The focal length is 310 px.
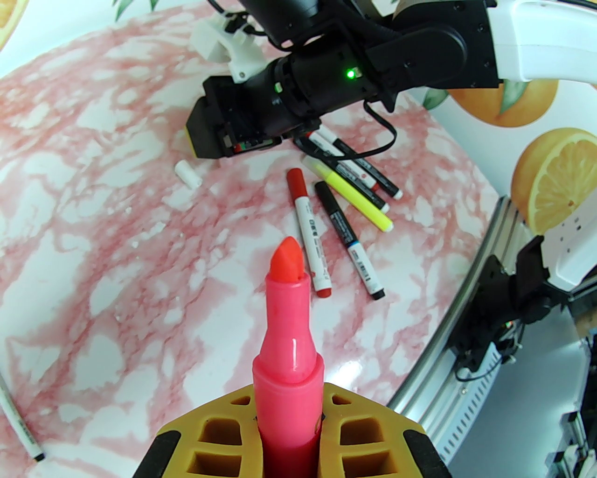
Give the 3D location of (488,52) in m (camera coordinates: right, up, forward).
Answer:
(0.113, 0.107, 0.124)

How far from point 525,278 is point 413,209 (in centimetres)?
18.4

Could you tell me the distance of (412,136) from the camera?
48.6 centimetres

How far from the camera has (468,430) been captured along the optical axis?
29.7 cm

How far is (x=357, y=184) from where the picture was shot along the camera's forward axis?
0.37 meters

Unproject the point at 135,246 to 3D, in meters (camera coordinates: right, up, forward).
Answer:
(-0.142, -0.006, 0.265)

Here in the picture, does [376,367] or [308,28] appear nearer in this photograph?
[308,28]

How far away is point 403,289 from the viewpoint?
0.35 meters

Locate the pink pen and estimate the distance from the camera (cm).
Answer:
(286, 326), 5.5 cm

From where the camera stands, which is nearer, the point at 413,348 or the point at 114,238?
the point at 114,238

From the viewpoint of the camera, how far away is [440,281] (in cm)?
37.4

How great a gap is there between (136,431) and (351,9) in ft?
1.13

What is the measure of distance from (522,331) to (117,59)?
76.8 cm

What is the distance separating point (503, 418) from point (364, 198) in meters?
0.40

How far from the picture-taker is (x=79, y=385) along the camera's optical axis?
0.20 meters

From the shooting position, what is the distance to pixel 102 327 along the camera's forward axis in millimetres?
226

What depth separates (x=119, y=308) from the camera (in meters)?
0.24

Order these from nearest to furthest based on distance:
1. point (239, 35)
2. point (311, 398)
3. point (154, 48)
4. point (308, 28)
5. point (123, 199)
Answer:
point (311, 398), point (308, 28), point (239, 35), point (123, 199), point (154, 48)
